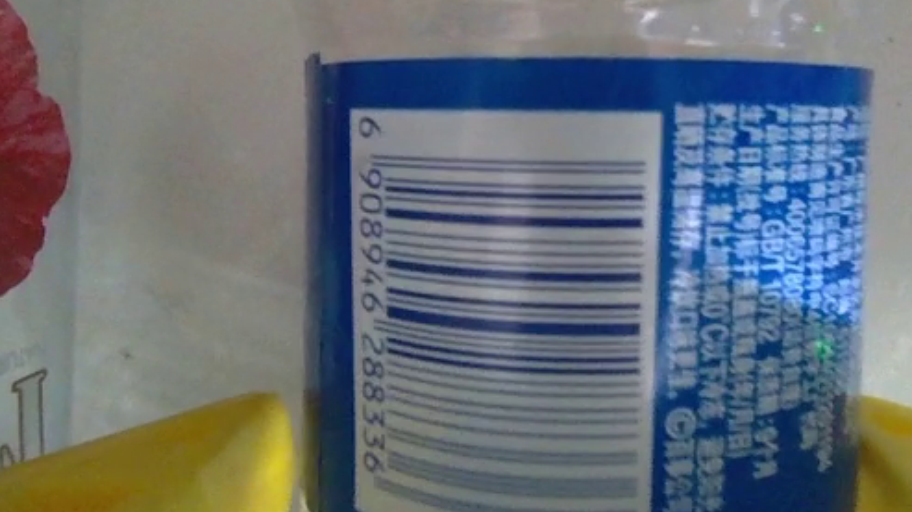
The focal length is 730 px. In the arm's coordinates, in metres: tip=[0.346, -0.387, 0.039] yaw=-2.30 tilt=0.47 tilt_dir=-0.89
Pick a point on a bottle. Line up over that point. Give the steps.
Bottle: pixel (587, 272)
Going straight down, the gripper lands at: (542, 430)
Gap right in the picture ≈ 0.001 m
Gap up in the picture ≈ 0.026 m
Picture right, in the arm's axes = (cos(yaw), sin(yaw)) = (cos(-2.30), sin(-2.30)) = (-0.666, -0.746)
Picture up, in the arm's axes = (-sin(yaw), cos(yaw)) = (0.746, -0.666)
Move = gap right × picture right + gap up × picture up = 0.001 × (-0.666, -0.746) + 0.026 × (0.746, -0.666) = (0.019, -0.018) m
Goal = tip + move = (0.346, -0.387) + (0.019, -0.018) = (0.365, -0.405) m
Length of the move = √(0.019² + (-0.018)²) = 0.026 m
Lined up already (within 0.02 m)? 0.026 ≥ 0.02, so no
